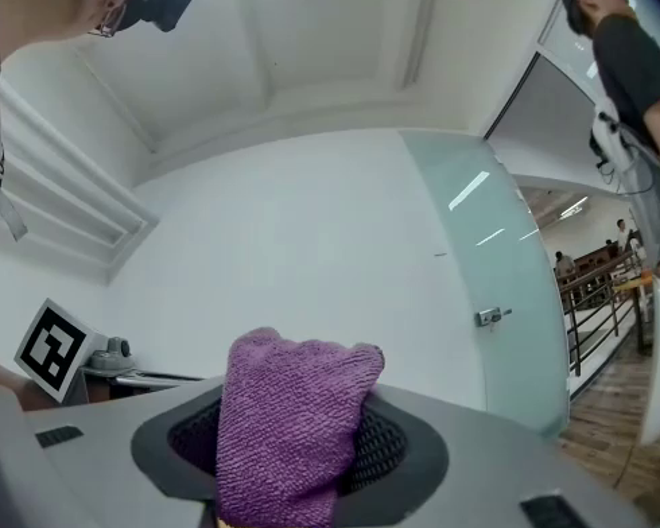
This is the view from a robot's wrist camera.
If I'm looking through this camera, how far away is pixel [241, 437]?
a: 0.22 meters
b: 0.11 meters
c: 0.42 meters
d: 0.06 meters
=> d
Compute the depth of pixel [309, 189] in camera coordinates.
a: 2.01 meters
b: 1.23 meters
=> b
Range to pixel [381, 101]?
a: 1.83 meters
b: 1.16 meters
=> a
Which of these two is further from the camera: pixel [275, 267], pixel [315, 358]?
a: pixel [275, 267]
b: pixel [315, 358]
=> a
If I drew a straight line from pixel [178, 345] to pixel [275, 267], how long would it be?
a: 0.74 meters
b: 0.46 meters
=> a
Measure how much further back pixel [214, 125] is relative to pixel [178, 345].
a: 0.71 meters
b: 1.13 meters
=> a
